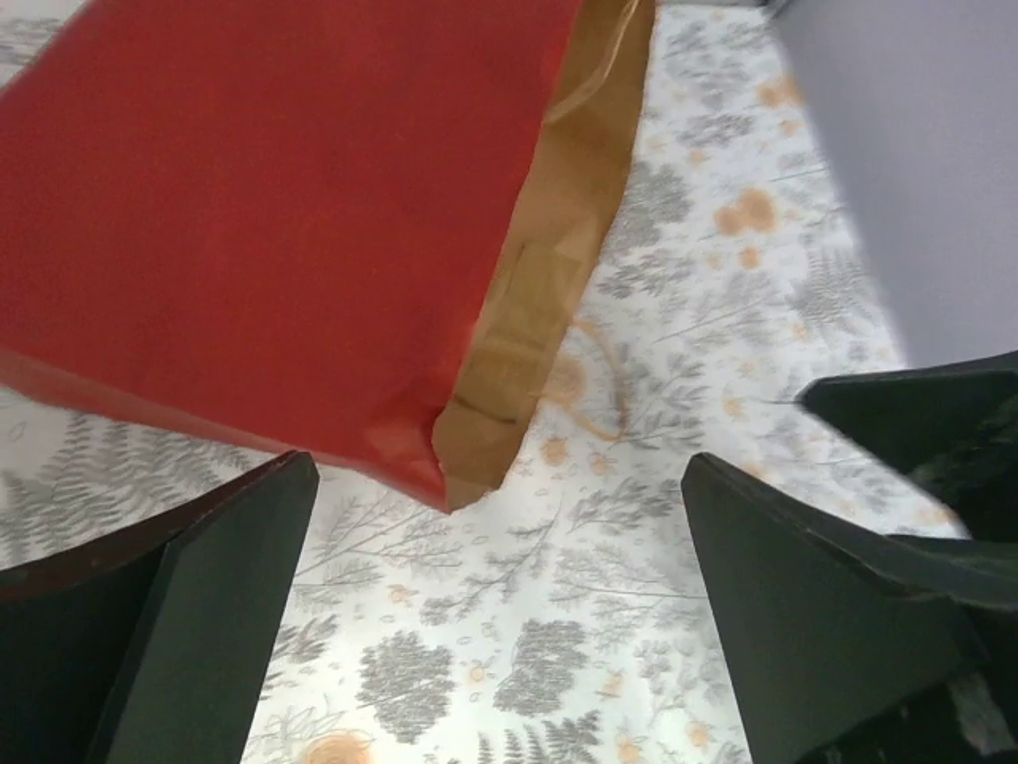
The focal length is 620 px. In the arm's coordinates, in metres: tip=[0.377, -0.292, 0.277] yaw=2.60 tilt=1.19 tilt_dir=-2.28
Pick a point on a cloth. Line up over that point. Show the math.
Cloth: pixel (525, 627)
Going straight down, the gripper lands at: (334, 529)
Offset right in the image ≈ 0.128 m
Offset up in the image ≈ -0.061 m
Image right, in the arm's axes = (cos(yaw), sin(yaw)) = (cos(2.60), sin(2.60)) = (-0.857, 0.516)
Image up, in the arm's axes = (-sin(yaw), cos(yaw)) = (-0.516, -0.857)
Move = offset right × image right + offset up × image up = 0.128 × (-0.857, 0.516) + (-0.061) × (-0.516, -0.857) = (-0.078, 0.118) m
Target = tip + move = (0.377, -0.292) + (-0.078, 0.118) = (0.299, -0.174) m
Distance to move = √((-0.078)² + 0.118²) = 0.141 m
Lined up before moving (within 0.02 m)? 0.141 ≥ 0.02, so no
